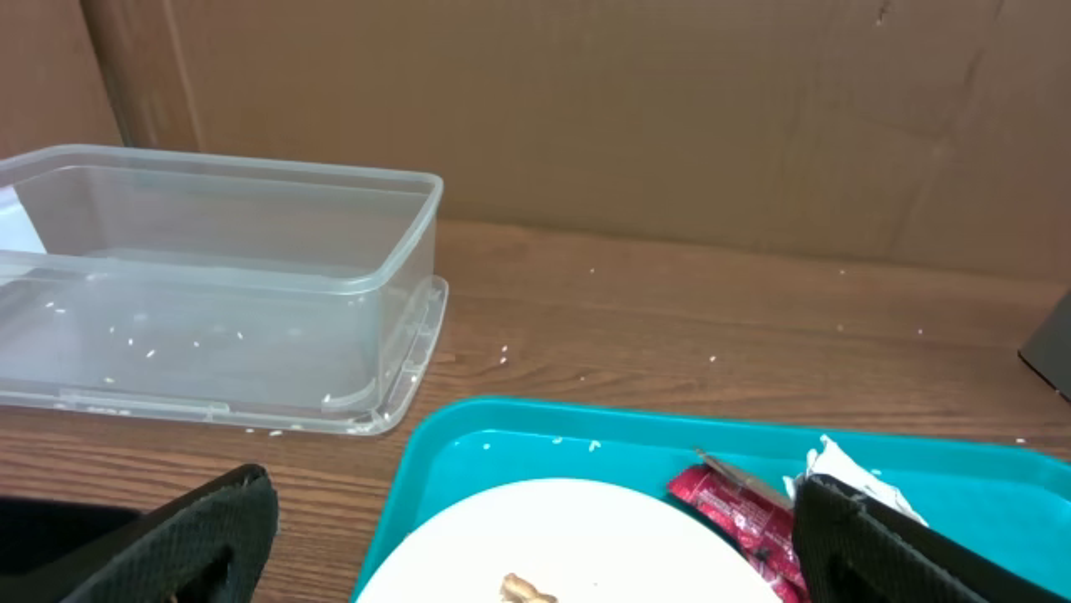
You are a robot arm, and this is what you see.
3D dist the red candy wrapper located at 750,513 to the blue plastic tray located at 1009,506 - 17.3 centimeters
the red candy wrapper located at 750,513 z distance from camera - 27.3 centimeters
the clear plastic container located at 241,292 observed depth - 28.6 centimeters
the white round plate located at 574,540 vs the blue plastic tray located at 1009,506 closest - the white round plate
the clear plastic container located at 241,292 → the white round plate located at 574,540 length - 21.3 centimeters
